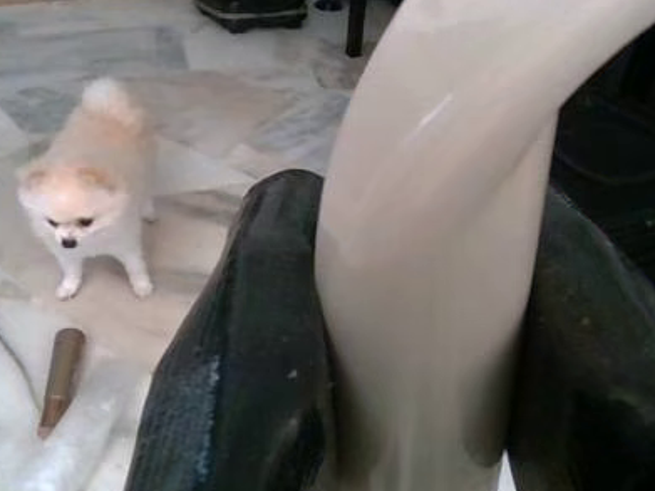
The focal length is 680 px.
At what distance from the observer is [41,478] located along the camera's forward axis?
0.81 metres

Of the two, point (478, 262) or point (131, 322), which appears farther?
point (131, 322)

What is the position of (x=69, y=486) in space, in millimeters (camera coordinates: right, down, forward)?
(-306, 286, 803)

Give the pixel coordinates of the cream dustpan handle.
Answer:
(458,153)

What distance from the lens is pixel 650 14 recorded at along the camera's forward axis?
7.1 cm

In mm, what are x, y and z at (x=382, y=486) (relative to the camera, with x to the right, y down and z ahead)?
(6, 27, 75)

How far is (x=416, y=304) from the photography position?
0.198 feet

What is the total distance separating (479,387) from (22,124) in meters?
1.46

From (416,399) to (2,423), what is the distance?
91.8 cm

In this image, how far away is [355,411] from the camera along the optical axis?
0.225 ft

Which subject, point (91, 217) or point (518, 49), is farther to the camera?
point (91, 217)

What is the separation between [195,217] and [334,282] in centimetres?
115.0

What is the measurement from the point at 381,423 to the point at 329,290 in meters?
0.01

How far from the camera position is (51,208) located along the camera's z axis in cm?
80.8

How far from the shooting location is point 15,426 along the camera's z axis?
852mm

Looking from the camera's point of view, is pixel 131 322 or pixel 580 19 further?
pixel 131 322

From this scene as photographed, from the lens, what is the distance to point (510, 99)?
0.237ft

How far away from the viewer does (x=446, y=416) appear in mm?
67
